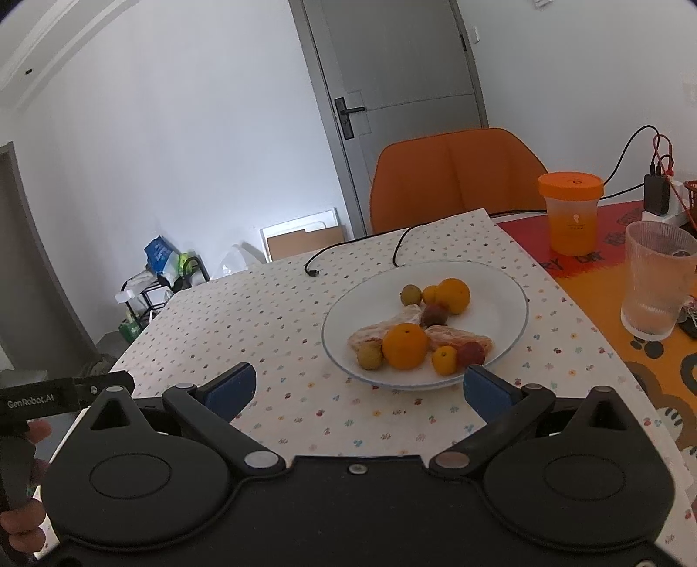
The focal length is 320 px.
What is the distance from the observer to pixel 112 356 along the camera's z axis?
6.544ft

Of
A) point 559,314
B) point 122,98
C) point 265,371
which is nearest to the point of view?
point 559,314

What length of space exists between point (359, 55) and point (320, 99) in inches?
12.67

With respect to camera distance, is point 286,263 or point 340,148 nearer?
point 286,263

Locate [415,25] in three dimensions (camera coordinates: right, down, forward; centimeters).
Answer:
(30.3, -139.6, 129.5)

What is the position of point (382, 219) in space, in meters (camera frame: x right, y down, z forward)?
(0.056, -0.160, 0.742)

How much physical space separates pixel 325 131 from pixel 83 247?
2.031 m

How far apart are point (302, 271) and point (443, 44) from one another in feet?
5.218

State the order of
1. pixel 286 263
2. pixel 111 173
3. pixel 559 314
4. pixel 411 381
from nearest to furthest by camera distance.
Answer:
1. pixel 411 381
2. pixel 559 314
3. pixel 286 263
4. pixel 111 173

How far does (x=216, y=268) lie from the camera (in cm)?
196.5

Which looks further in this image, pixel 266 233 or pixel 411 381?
pixel 266 233

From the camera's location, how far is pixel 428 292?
1.186 feet

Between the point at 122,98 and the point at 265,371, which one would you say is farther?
the point at 122,98

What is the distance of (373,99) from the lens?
1502 millimetres

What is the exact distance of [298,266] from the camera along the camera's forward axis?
0.600m

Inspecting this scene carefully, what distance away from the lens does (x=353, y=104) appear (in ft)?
4.975

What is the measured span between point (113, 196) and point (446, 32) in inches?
90.76

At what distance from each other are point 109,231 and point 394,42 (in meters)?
2.217

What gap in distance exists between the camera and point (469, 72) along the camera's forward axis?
1.410 metres

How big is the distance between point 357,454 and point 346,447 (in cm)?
1.2

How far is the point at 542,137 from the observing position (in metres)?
1.062

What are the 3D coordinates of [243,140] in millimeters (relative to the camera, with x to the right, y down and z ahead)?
(-642, -828, 1604)

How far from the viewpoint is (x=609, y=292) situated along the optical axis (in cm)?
31.0
